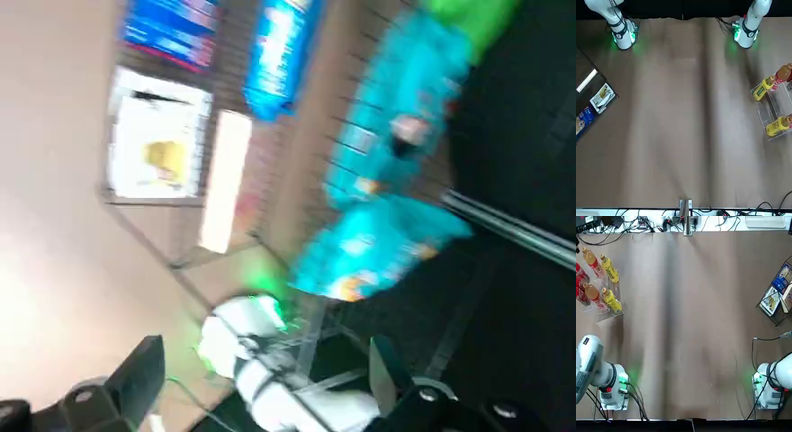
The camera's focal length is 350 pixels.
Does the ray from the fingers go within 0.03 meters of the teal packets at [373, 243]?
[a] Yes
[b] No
b
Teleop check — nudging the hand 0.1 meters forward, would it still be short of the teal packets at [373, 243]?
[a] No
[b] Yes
a
